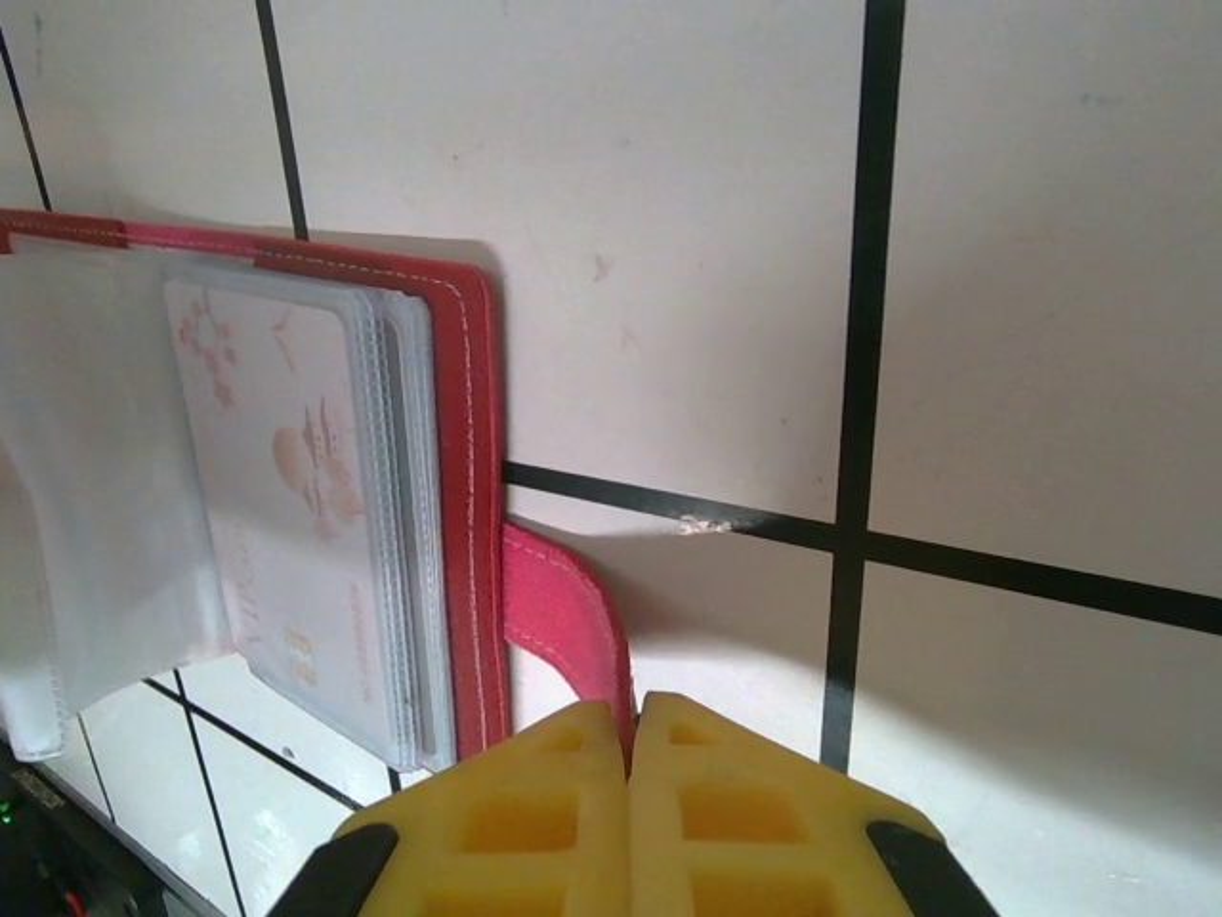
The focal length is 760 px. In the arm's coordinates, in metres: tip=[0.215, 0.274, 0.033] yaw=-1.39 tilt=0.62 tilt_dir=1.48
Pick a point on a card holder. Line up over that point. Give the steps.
Card holder: pixel (554, 610)
Where the gripper would land: (713, 661)
Gap right in the image ≈ -0.027 m
Gap up in the image ≈ 0.002 m
Image right, in the arm's axes = (cos(yaw), sin(yaw)) = (cos(-1.39), sin(-1.39)) = (0.180, -0.984)
Image up, in the arm's axes = (-sin(yaw), cos(yaw)) = (0.984, 0.180)
Move = gap right * image right + gap up * image up = -0.027 * (0.180, -0.984) + 0.002 * (0.984, 0.180) = (-0.003, 0.027) m
Target = tip + move = (0.215, 0.274) + (-0.003, 0.027) = (0.212, 0.301) m
Distance to move = sqrt((-0.003)^2 + 0.027^2) = 0.027 m
Already lined up (within 0.02 m)? 0.027 >= 0.02, so no
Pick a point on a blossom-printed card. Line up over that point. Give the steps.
Blossom-printed card: pixel (264, 363)
Where the gripper would land: (713, 661)
Gap right in the image ≈ -0.081 m
Gap up in the image ≈ 0.040 m
Image right, in the arm's axes = (cos(yaw), sin(yaw)) = (cos(-1.39), sin(-1.39)) = (0.180, -0.984)
Image up, in the arm's axes = (-sin(yaw), cos(yaw)) = (0.984, 0.180)
Move = gap right * image right + gap up * image up = -0.081 * (0.180, -0.984) + 0.040 * (0.984, 0.180) = (0.025, 0.087) m
Target = tip + move = (0.215, 0.274) + (0.025, 0.087) = (0.240, 0.361) m
Distance to move = sqrt(0.025^2 + 0.087^2) = 0.091 m
Already lined up (within 0.02 m)? 0.091 >= 0.02, so no
